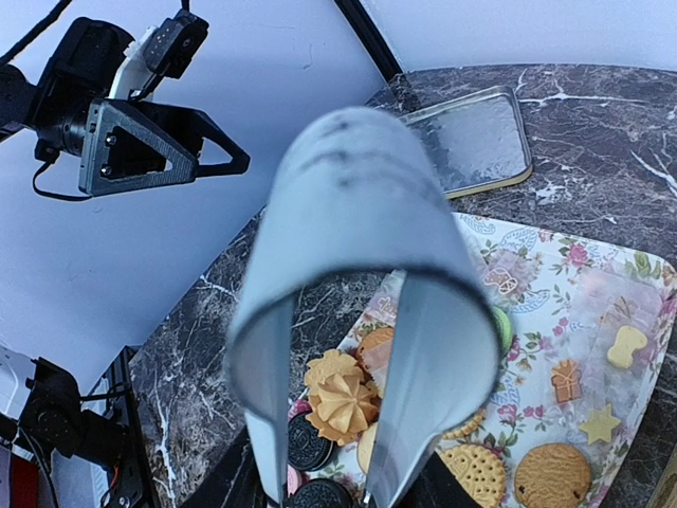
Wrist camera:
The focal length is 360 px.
How far in front of the end effector tip, along its axis, is the flowery tray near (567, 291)? Answer: 11.5 cm or so.
The flowery tray, left or right of the fingertips, and how much? Answer: That's 16.0 cm to the right.
